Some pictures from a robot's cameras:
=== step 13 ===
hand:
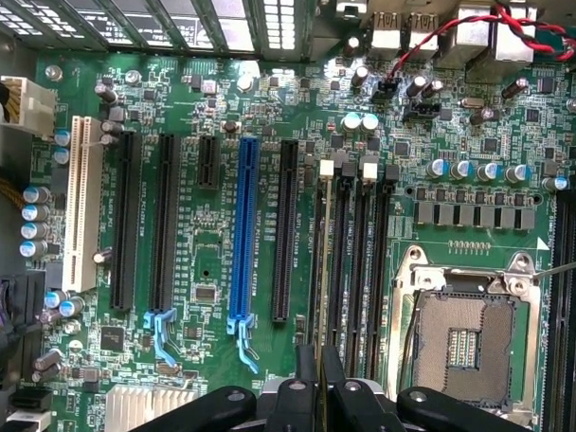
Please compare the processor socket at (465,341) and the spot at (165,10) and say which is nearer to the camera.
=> spot at (165,10)
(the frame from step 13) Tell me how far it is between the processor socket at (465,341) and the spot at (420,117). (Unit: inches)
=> 4.7
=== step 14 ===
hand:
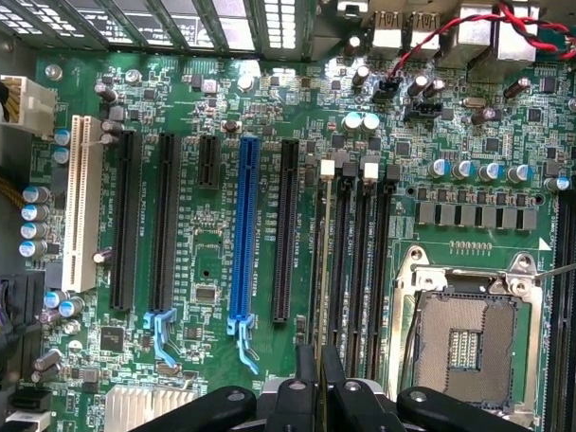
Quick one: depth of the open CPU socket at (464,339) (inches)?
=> 7.5
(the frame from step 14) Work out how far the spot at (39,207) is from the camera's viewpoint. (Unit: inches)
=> 7.4
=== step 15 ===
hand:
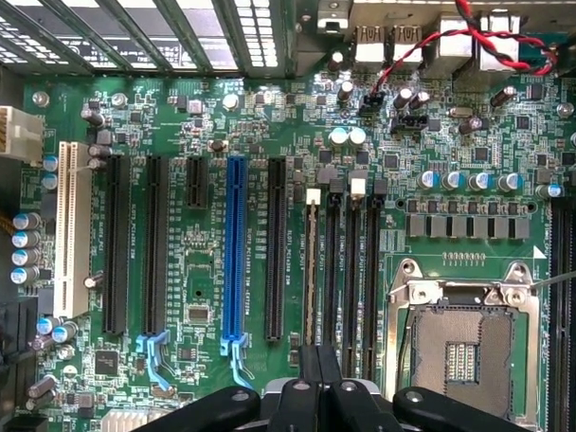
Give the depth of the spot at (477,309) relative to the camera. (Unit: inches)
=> 7.4
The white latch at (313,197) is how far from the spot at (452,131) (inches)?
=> 3.2
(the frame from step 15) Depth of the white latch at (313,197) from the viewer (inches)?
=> 6.8
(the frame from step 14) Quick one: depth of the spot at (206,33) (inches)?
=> 7.0
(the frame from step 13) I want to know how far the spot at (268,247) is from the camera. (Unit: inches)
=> 7.7
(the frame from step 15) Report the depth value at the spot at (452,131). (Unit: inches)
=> 7.5
